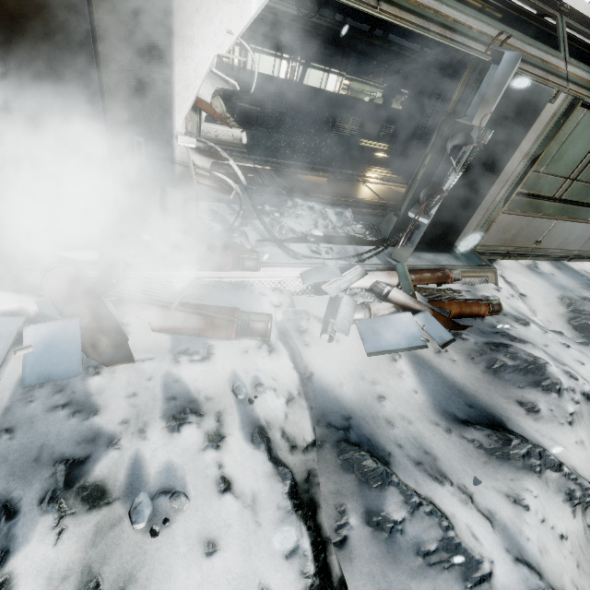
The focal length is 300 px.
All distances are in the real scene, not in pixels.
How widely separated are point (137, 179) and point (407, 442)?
12.5 feet

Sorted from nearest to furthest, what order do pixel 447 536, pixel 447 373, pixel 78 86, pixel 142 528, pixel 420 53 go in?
pixel 142 528, pixel 447 536, pixel 78 86, pixel 447 373, pixel 420 53

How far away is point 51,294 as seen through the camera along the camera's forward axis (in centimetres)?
282

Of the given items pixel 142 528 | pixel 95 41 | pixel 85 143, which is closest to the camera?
pixel 142 528

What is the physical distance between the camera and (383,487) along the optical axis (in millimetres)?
2365

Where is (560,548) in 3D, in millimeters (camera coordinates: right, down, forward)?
(2229, 2121, 2473)

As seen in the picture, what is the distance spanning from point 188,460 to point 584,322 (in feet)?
22.9

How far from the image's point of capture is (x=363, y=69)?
35.3 ft

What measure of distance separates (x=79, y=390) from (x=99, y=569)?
1273 millimetres

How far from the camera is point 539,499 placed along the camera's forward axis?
2598 millimetres

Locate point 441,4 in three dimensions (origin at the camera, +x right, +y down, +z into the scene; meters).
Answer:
(1.78, -3.54, 3.59)

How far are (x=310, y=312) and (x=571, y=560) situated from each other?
3.20 m

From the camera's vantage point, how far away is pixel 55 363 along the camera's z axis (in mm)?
2432

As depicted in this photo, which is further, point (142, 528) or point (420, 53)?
point (420, 53)

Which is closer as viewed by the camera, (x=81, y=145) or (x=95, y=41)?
(x=95, y=41)

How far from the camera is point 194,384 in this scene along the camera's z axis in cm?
253

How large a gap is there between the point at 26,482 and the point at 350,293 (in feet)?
12.1

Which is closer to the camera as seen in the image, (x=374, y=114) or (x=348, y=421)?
(x=348, y=421)

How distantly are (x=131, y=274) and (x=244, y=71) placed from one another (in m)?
9.66

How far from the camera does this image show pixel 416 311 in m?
4.06

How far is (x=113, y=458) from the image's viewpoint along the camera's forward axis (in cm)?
191

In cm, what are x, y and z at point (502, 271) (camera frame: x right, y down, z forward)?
(440, -50, 625)

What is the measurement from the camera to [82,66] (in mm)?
2711
